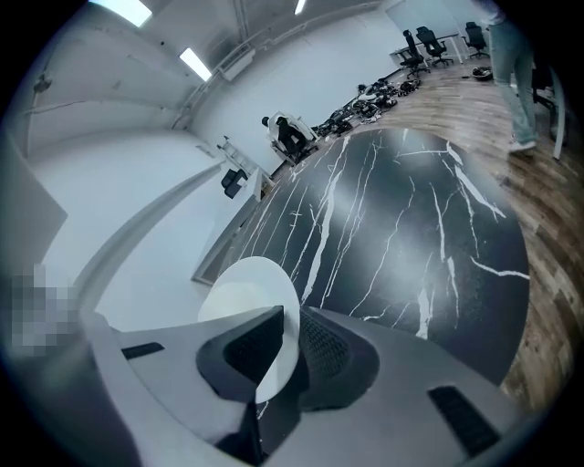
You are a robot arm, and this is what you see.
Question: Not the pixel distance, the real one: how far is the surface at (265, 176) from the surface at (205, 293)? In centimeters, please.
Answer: 138.2 centimetres

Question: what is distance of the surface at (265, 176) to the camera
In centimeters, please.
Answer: 151.8 centimetres

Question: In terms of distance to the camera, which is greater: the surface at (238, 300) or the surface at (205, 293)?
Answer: The surface at (205, 293)

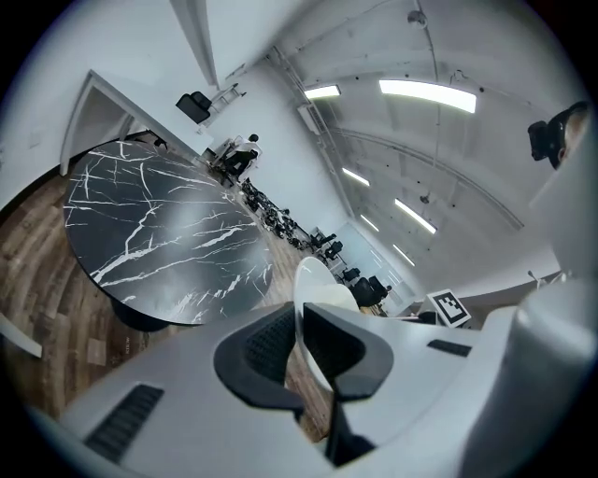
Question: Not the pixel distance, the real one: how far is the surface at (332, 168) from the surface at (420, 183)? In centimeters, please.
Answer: 299.8 centimetres

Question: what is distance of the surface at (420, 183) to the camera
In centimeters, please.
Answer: 287.3 centimetres

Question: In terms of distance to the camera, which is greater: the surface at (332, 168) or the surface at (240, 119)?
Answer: The surface at (332, 168)

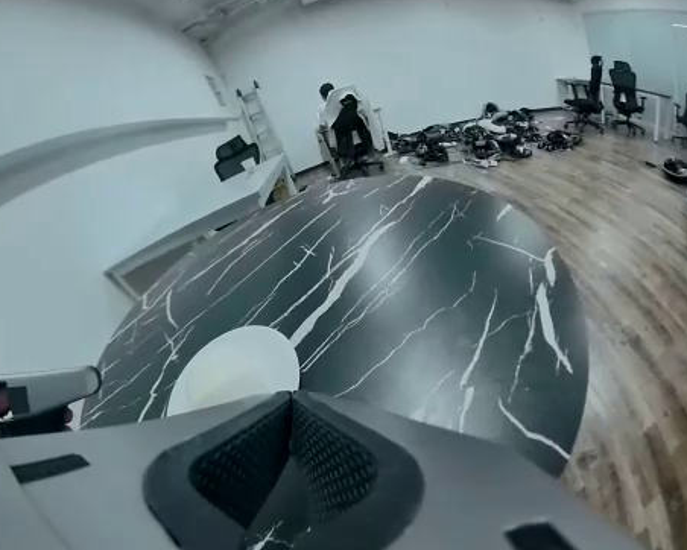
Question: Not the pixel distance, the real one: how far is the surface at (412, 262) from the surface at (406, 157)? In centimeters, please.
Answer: 337.3 centimetres

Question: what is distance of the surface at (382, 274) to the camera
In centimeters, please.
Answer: 27.8 centimetres

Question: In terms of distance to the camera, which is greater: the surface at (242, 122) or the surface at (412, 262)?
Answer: The surface at (242, 122)

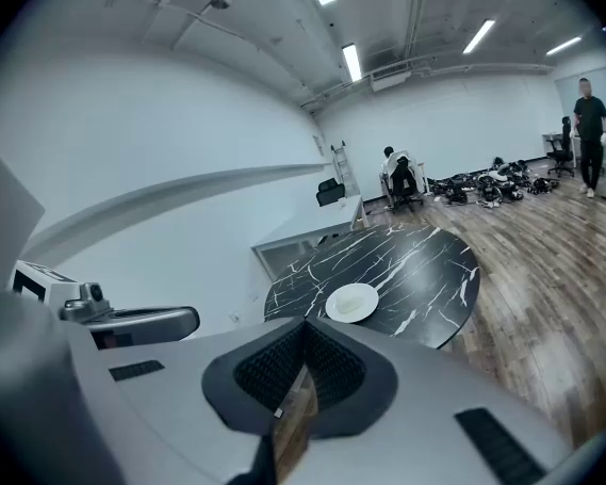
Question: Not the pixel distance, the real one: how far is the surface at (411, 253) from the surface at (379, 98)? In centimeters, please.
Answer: 470.5 centimetres

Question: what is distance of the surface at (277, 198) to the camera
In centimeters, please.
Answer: 204.1 centimetres

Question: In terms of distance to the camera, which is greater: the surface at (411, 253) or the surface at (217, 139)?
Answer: The surface at (217, 139)

